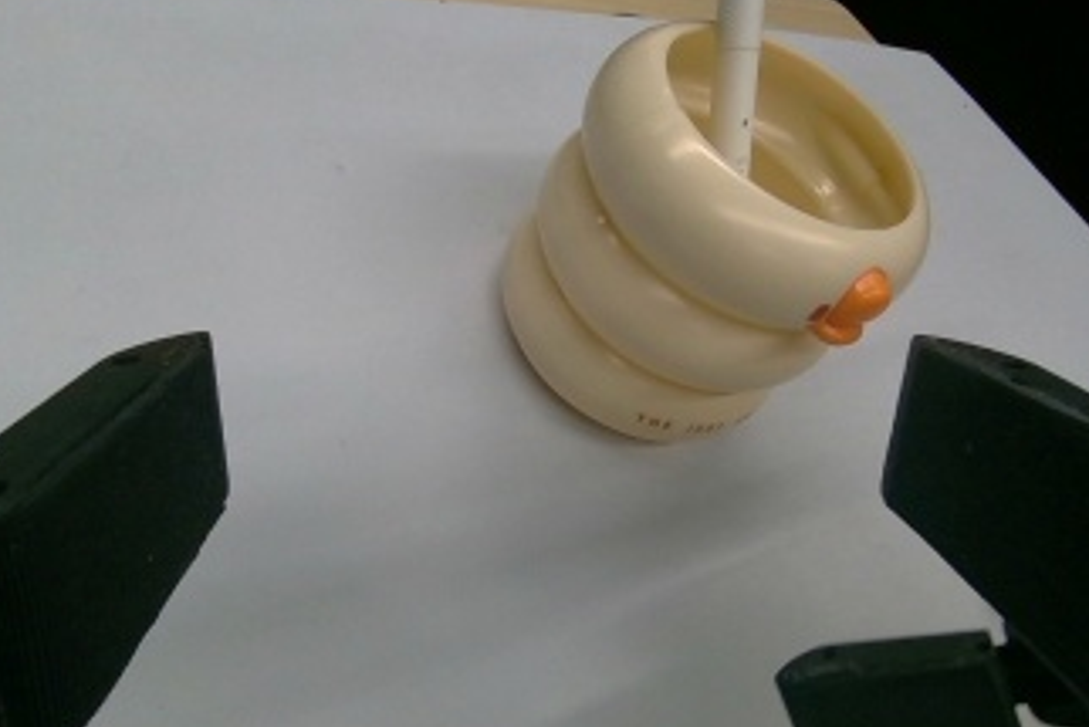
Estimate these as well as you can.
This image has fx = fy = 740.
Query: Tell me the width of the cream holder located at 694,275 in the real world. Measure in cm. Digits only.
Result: 9.7
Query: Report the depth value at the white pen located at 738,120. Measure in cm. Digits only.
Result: 21.1
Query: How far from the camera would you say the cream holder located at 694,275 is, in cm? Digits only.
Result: 18.1
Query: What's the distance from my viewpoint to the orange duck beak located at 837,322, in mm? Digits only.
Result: 182
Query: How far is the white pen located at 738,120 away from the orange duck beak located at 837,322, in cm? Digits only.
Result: 6.8
